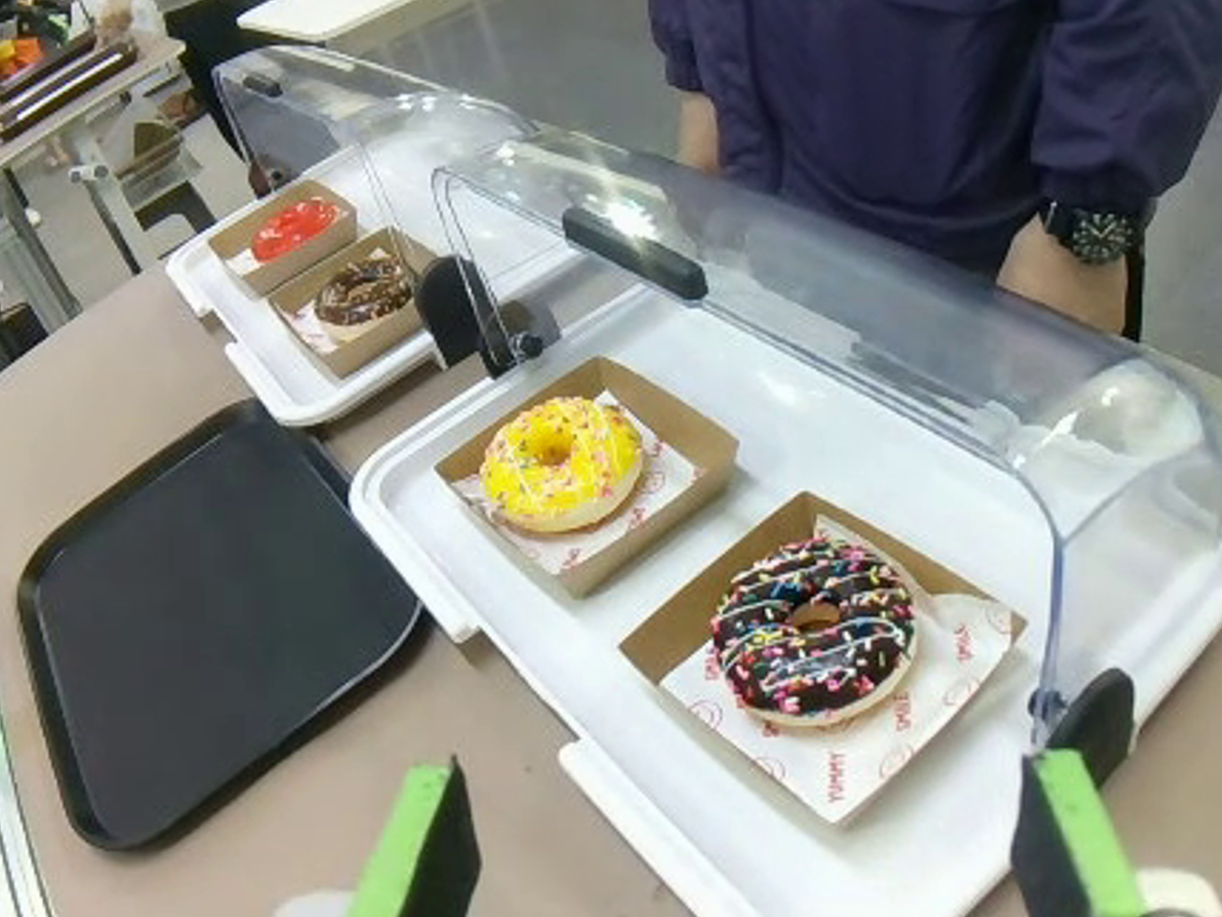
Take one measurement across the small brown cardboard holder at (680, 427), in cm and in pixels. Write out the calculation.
Real size ≈ 12.9 cm
Edges: (500, 541), (676, 400)
Apparent size = sqrt((676 - 500)^2 + (541 - 400)^2) = 226 px
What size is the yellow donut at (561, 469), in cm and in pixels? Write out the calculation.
Real size ≈ 8.8 cm
Edges: (492, 501), (635, 429)
Apparent size = sqrt((635 - 492)^2 + (501 - 429)^2) = 160 px
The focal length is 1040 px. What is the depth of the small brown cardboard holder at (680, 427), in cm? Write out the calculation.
Distance from the camera = focal length * real size / apparent size = 1040 * 12.9 / 226 = 59.4 cm
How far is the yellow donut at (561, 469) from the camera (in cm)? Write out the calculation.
Distance from the camera = focal length * real size / apparent size = 1040 * 8.8 / 160 = 57.2 cm
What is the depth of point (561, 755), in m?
0.471
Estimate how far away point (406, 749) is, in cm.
51.9
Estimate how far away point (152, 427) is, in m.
0.787
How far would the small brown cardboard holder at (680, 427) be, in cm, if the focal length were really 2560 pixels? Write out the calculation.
Distance from the camera = focal length * real size / apparent size = 2560 * 12.9 / 226 = 146.1 cm
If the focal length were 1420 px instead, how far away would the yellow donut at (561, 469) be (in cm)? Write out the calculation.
Distance from the camera = focal length * real size / apparent size = 1420 * 8.8 / 160 = 78.1 cm
